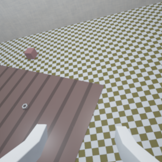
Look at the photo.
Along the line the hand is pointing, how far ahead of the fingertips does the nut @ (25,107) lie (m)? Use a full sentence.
The gripper's remaining advance to be level with the nut @ (25,107) is 0.208 m.
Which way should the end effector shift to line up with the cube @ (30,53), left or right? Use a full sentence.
The cube @ (30,53) is positioned to the gripper's left.
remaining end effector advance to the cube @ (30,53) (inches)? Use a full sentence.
The forward offset of the cube @ (30,53) from the gripper's fingertips along the gripper's axis is 14.0 in.
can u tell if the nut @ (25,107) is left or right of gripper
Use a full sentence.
From the hand's current position, the nut @ (25,107) is to the left.
